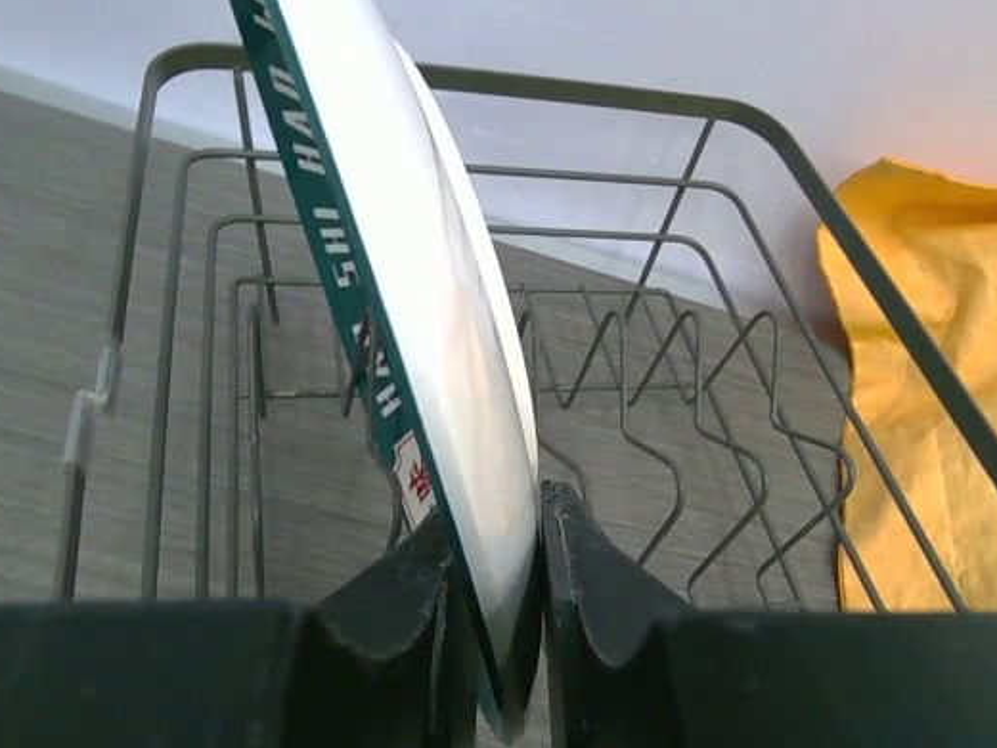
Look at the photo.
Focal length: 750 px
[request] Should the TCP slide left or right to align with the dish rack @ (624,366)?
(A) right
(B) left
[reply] (A)
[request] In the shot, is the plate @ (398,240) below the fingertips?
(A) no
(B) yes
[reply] (A)
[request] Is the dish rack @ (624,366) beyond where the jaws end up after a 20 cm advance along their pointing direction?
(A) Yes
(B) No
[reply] (B)
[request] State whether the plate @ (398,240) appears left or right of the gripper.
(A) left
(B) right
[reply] (A)
